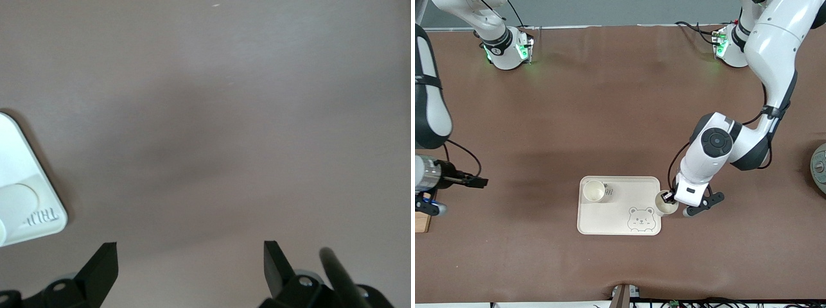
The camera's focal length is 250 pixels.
[request] How far must you still advance to be level with the cup at 15,202?
[a] 0.03m [b] 0.25m [c] 0.13m [d] 0.06m
[reply] b
[request] I need to center on the cup at 15,202. Shift left or right?
[a] right [b] left
[reply] b
